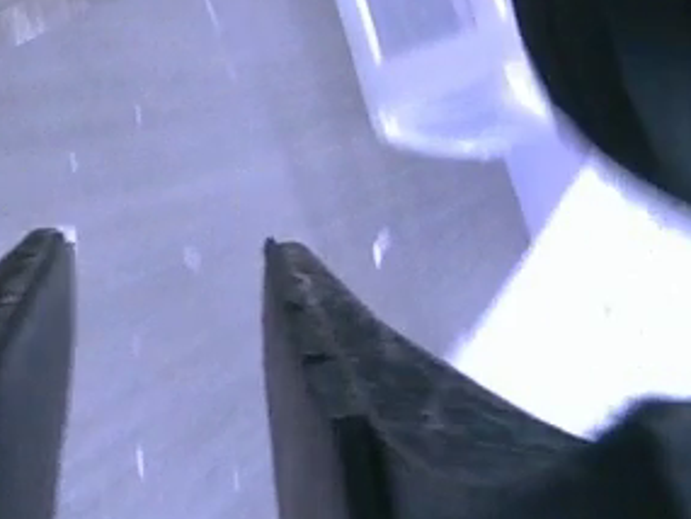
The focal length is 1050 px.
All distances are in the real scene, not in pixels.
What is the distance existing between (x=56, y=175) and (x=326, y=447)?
22.2 cm

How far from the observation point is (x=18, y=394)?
0.357 ft

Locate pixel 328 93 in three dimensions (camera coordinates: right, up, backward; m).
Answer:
(-0.009, 0.082, -0.514)

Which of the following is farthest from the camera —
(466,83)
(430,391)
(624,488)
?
(466,83)

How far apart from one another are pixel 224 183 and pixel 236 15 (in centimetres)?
9.2

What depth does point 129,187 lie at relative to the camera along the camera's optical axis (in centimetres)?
33.3

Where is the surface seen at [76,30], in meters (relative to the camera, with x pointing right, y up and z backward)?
(-0.087, 0.074, -0.327)

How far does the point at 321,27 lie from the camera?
0.532 m

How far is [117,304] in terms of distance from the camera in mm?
309

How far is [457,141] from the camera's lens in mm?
582

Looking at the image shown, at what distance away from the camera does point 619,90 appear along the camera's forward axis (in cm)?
7.2

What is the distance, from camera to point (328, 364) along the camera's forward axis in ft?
0.328

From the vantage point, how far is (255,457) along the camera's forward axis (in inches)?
14.18

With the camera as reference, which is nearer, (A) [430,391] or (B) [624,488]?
(B) [624,488]

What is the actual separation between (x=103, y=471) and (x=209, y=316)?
8.4 cm

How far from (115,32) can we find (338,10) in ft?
0.718

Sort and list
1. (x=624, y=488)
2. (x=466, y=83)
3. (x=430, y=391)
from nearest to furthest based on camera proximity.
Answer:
(x=624, y=488), (x=430, y=391), (x=466, y=83)

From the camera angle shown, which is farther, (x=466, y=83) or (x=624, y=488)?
(x=466, y=83)

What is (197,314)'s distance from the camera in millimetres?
350

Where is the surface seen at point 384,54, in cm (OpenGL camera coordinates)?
(1.9, 10.5, -53.5)

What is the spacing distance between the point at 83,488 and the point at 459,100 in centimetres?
30.1

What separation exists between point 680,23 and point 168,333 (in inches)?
10.80
